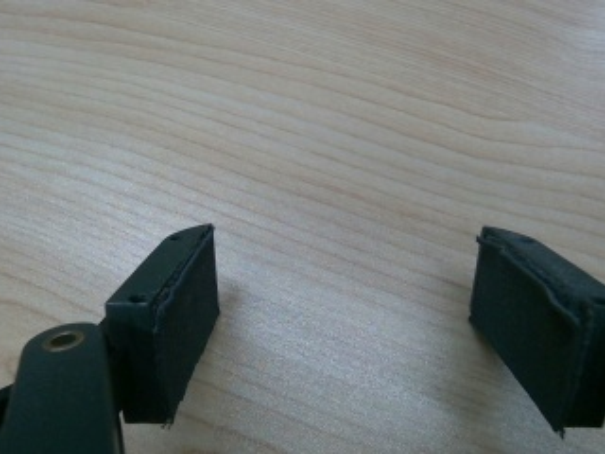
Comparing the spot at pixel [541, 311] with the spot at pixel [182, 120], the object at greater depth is the spot at pixel [182, 120].
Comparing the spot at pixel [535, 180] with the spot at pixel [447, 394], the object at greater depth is the spot at pixel [535, 180].
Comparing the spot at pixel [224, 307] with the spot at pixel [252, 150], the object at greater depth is the spot at pixel [252, 150].
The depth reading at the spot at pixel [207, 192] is 124 mm.
